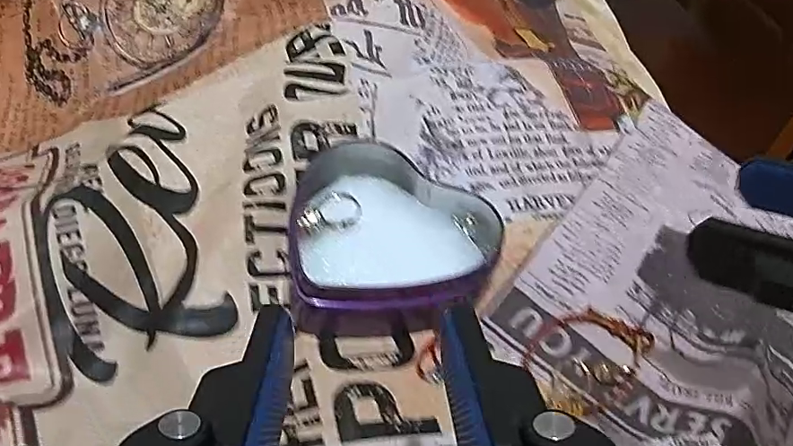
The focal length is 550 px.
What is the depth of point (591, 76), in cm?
40.9
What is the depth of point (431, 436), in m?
0.198
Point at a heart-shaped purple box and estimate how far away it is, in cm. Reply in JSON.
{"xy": [355, 310], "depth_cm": 21.7}
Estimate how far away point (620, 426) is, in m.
0.208
